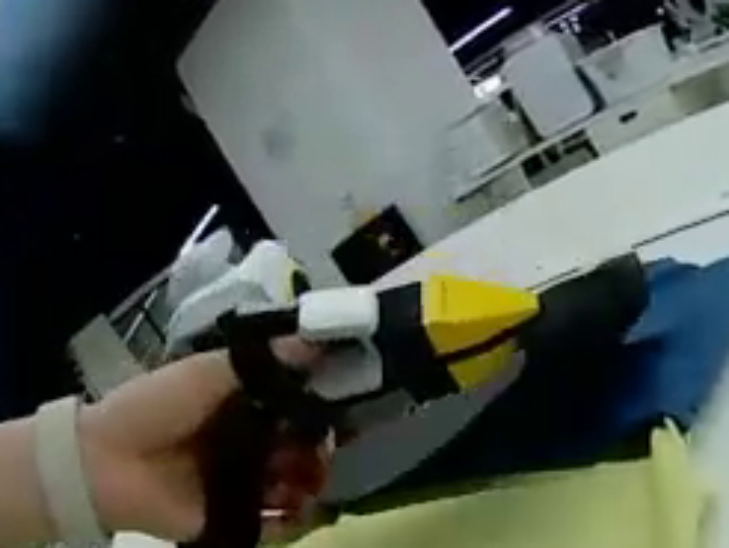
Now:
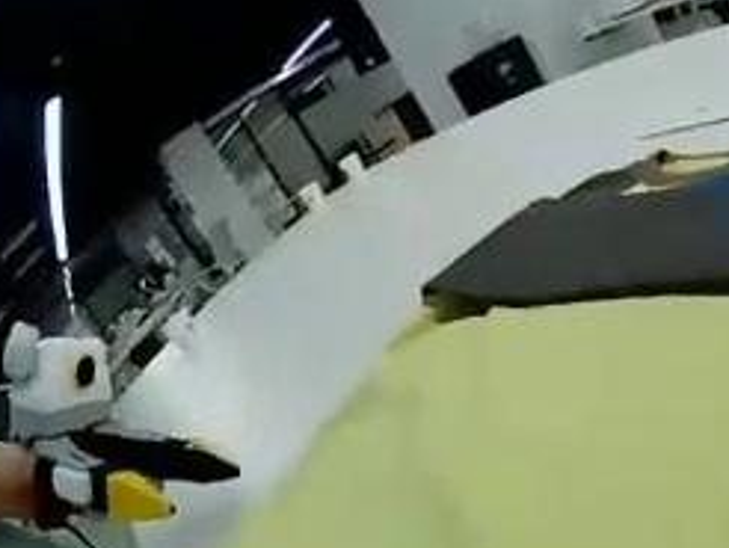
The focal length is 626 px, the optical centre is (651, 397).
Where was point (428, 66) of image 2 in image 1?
[312, 244]
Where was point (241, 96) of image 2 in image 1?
[142, 286]
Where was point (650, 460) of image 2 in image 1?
out of view
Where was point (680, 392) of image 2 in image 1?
out of view
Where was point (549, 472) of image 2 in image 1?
out of view
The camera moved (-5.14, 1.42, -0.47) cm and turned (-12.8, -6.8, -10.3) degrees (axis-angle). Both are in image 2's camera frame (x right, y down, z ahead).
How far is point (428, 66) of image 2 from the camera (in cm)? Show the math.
Same point in image 1: (312, 244)
Lens distortion: too large to triangulate
Depth by eye ≈ 278.4 cm
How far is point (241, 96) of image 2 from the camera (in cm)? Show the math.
Same point in image 1: (142, 286)
Lens distortion: too large to triangulate
Depth by eye ≈ 427.5 cm
